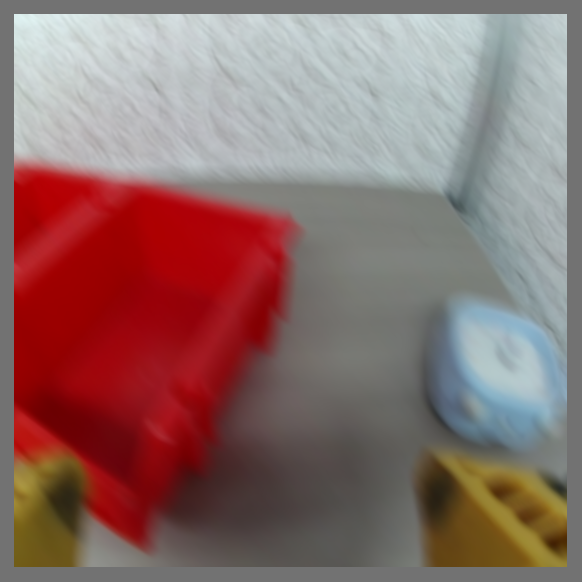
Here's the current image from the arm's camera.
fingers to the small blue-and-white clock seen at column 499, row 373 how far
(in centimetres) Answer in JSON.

{"value_cm": 16.6}

